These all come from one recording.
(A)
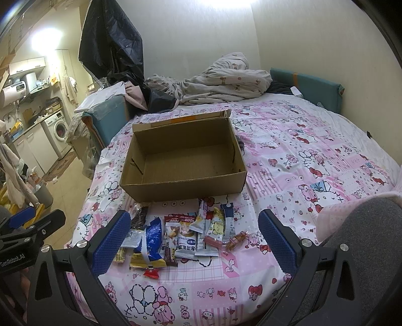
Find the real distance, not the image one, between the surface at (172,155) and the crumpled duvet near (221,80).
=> 83.8 cm.
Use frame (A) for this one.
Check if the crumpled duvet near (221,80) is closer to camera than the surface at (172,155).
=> Nope.
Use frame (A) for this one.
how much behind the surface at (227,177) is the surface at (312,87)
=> 49.2 cm.
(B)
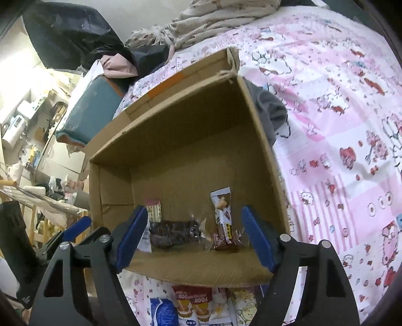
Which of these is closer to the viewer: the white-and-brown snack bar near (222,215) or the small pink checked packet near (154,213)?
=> The white-and-brown snack bar.
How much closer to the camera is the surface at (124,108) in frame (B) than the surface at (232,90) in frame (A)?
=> 42.7 cm.
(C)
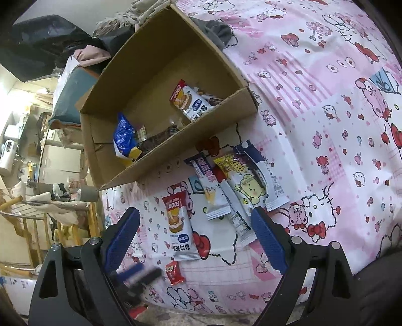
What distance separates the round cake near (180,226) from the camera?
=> 21.2 cm.
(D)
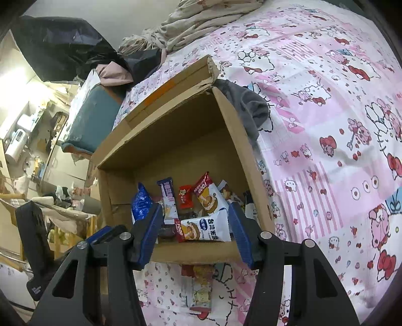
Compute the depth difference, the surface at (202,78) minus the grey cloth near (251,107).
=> 5.9 cm.
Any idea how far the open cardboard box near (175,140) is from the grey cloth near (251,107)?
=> 14.3 cm.
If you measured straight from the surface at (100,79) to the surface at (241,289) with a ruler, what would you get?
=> 109.2 cm.
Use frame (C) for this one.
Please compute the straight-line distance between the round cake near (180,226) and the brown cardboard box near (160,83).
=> 25.4 cm.
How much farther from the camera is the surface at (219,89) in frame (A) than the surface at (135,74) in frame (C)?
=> 79.5 cm.
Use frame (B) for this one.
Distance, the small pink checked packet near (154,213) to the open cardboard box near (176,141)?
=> 13.4 cm.
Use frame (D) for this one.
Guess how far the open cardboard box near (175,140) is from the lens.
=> 26.2 cm.
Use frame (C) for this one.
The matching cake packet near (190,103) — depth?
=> 20.3 cm.
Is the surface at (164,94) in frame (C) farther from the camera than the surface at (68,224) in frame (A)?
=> Nope.
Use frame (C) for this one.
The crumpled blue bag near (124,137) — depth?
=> 26.4 cm.
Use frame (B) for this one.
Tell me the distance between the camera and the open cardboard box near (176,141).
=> 23.4 cm.
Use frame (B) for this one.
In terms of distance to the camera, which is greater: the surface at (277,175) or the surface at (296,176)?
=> The surface at (296,176).
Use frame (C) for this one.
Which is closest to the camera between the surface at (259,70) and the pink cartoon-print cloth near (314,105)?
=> The pink cartoon-print cloth near (314,105).
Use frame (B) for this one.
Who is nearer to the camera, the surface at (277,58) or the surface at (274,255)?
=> The surface at (274,255).
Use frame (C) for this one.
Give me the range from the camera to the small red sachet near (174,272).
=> 20.4 cm.
